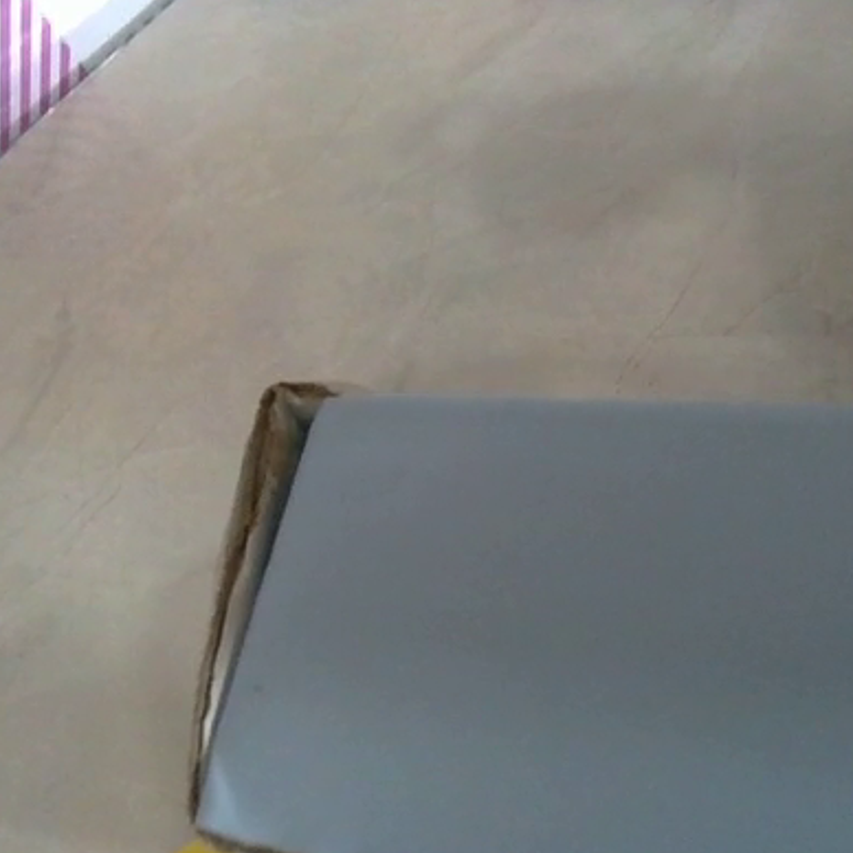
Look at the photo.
> What's the sideways correction so the jaws line up with the cardboard located at column 750, row 691?
right 1.8 cm
> Guess how far the cardboard located at column 750, row 691 is from the lens.
5.0 cm
